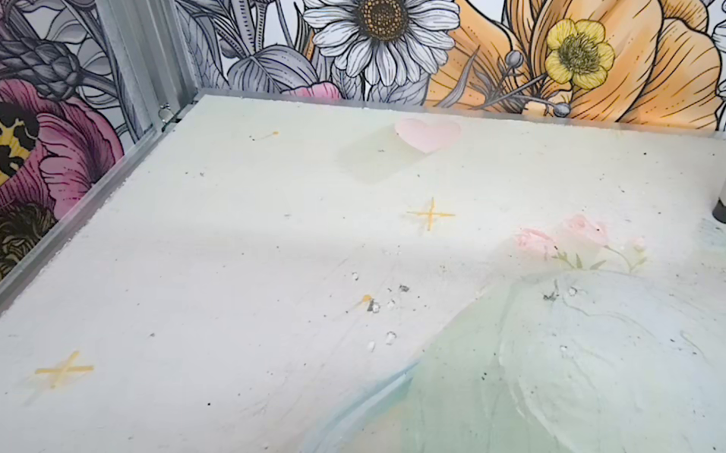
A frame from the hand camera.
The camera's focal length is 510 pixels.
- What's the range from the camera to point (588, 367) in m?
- Roughly 0.235 metres.
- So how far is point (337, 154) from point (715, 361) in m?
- Roughly 0.275 metres.
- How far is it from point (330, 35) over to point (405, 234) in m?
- Roughly 0.215 metres.
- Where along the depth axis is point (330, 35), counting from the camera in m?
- Roughly 0.454 metres.
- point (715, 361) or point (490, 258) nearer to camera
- Point (715, 361).
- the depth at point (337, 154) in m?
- Roughly 0.388 metres.
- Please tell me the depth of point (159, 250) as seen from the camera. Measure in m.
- Roughly 0.326 metres.
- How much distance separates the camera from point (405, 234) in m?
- Roughly 0.318 metres.
